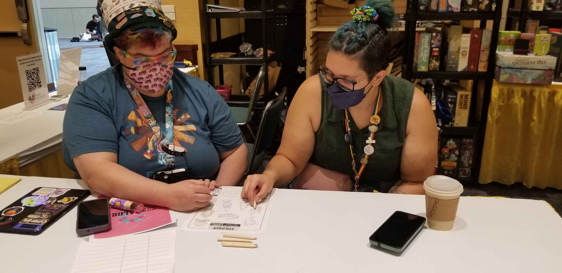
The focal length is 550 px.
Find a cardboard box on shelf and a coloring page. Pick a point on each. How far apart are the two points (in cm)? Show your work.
Cardboard box on shelf: pixel (524, 68), depth ≈ 253.9 cm
Coloring page: pixel (231, 213), depth ≈ 140.3 cm
Gap across the image ≈ 135.7 cm
Depth gap = 253.9 − 140.3 = 113.6 cm
Straight-line distance = √(gap across the image² + depth gap²) = √(135.7² + 113.6²) = 177.0 cm
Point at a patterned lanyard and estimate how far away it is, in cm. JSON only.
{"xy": [369, 141], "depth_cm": 165.7}
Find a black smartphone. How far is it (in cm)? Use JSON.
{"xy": [397, 231], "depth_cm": 128.4}
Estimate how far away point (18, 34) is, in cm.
375.4
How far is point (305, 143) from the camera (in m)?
1.737
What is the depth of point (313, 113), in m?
1.723
